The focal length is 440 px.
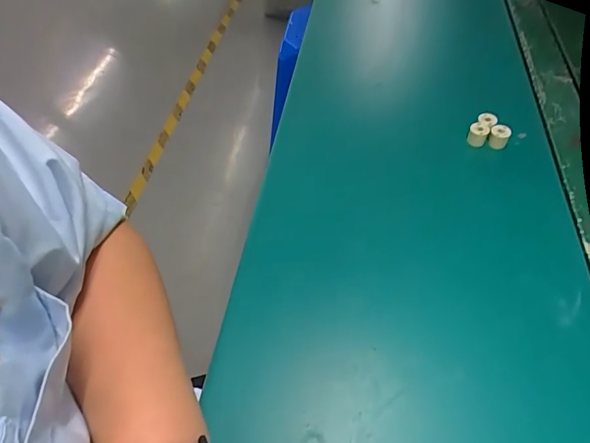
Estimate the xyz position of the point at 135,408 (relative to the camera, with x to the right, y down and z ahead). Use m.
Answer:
(-0.083, 0.098, 0.228)

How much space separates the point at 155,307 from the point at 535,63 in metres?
0.546

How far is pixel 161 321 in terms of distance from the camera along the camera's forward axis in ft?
0.956

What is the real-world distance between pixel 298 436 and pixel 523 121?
41.4cm

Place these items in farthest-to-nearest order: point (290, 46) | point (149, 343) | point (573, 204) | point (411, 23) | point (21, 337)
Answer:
point (290, 46) > point (411, 23) > point (573, 204) > point (149, 343) > point (21, 337)

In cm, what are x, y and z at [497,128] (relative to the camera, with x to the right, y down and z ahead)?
(21.8, -10.0, 47.1)

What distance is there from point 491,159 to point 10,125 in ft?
1.448

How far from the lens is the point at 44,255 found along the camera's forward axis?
21.6cm

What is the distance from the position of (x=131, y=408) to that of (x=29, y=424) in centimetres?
6.1

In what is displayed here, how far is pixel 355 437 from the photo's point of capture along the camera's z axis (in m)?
0.303

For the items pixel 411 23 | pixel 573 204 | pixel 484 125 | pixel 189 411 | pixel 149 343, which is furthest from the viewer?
pixel 411 23

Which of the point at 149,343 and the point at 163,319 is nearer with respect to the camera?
the point at 149,343

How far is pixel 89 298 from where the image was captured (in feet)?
0.892

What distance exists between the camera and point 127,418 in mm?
224

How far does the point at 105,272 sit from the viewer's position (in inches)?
11.46

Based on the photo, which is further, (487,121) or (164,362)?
(487,121)

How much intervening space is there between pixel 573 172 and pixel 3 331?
0.493 meters

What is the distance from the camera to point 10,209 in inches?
7.71

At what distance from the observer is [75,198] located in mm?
251

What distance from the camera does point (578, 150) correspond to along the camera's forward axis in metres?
0.459

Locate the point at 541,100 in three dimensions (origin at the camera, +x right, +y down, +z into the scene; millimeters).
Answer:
(292, -144, 518)

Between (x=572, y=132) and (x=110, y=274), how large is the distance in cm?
48.1
